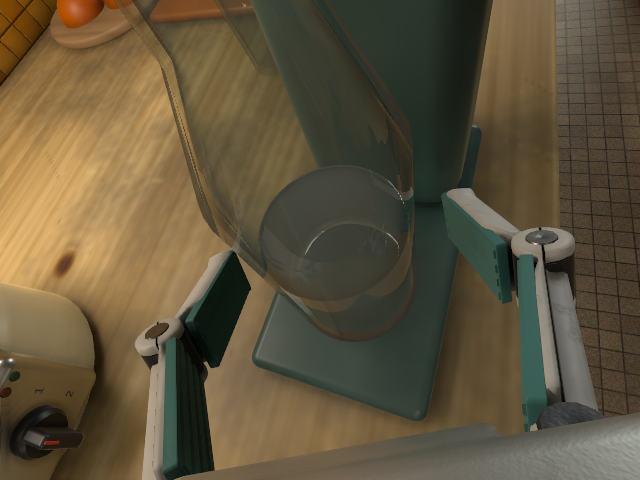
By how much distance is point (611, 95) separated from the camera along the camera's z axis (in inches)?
51.89

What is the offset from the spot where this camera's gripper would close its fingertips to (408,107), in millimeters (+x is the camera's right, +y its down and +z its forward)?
(34, -72, 9)

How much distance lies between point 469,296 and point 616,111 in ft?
4.87

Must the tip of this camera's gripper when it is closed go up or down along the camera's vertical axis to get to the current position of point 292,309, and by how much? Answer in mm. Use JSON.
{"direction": "down", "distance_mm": 42}

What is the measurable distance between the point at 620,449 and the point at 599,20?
2033 millimetres

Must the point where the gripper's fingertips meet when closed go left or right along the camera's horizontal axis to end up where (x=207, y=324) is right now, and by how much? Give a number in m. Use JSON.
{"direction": "left", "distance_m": 0.053}

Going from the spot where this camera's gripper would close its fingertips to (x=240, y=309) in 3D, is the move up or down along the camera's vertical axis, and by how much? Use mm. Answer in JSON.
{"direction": "down", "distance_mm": 26}

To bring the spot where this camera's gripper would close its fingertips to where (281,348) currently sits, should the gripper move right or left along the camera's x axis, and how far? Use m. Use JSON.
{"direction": "left", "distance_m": 0.036}

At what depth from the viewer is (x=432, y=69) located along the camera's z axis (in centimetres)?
15.8

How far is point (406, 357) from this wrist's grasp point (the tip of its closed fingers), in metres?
0.09

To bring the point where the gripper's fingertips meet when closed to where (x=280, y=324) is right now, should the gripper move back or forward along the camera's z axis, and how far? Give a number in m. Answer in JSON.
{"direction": "forward", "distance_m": 0.081}

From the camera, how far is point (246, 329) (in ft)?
0.90

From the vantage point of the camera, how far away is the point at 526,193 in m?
0.27

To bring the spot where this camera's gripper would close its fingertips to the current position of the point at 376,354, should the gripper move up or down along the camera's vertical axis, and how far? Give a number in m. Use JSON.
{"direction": "down", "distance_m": 0.065}

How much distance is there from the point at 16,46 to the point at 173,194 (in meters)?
0.45

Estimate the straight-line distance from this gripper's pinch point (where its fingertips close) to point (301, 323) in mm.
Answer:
95

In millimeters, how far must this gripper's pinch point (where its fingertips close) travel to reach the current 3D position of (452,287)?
108

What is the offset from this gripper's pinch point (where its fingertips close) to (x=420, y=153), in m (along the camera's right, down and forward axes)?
(0.047, -0.056, 0.036)

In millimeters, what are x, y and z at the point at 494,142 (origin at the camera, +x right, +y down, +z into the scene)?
(141, -79, 295)

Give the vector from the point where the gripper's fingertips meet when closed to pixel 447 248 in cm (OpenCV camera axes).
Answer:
(7.7, -0.1, 7.6)
